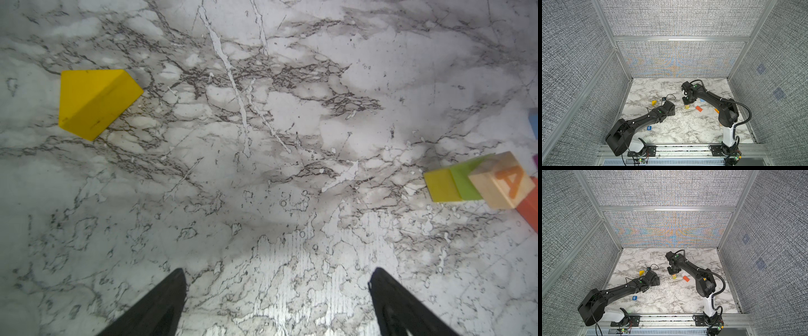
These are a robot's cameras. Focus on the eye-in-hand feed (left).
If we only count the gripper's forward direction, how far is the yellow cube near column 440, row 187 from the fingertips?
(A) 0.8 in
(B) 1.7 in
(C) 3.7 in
(C)
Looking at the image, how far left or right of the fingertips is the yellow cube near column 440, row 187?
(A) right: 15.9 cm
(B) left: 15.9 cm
(A)
